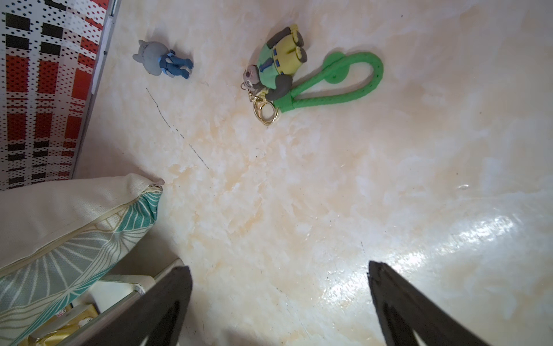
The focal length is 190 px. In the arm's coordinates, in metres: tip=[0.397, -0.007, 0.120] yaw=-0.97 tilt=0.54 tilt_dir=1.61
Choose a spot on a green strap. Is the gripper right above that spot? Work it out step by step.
Green strap: pixel (287, 102)
Going straight down, the gripper lands at: (330, 205)
Offset right in the picture ≈ -0.044 m
Offset up in the picture ≈ 0.092 m
Picture right, in the arm's axes = (cos(yaw), sin(yaw)) = (cos(-0.97), sin(-0.97)) = (0.565, -0.825)
Picture up, in the arm's axes = (-sin(yaw), cos(yaw)) = (0.825, 0.565)
Move = offset right × picture right + offset up × picture up = -0.044 × (0.565, -0.825) + 0.092 × (0.825, 0.565) = (0.051, 0.088) m
Goal = tip + move = (0.397, -0.007) + (0.051, 0.088) = (0.448, 0.081) m
Length of the move = √(0.051² + 0.088²) = 0.102 m
Lined up (within 0.02 m)? 0.102 ≥ 0.02, so no
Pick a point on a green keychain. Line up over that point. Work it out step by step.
Green keychain: pixel (268, 77)
Going straight down, the gripper lands at: (330, 205)
Offset right in the picture ≈ -0.057 m
Offset up in the picture ≈ 0.112 m
Picture right, in the arm's axes = (cos(yaw), sin(yaw)) = (cos(-0.97), sin(-0.97)) = (0.565, -0.825)
Picture up, in the arm's axes = (-sin(yaw), cos(yaw)) = (0.825, 0.565)
Move = offset right × picture right + offset up × picture up = -0.057 × (0.565, -0.825) + 0.112 × (0.825, 0.565) = (0.060, 0.110) m
Goal = tip + move = (0.397, -0.007) + (0.060, 0.110) = (0.457, 0.103) m
Length of the move = √(0.060² + 0.110²) = 0.125 m
Lined up before moving (within 0.02 m)? 0.125 ≥ 0.02, so no
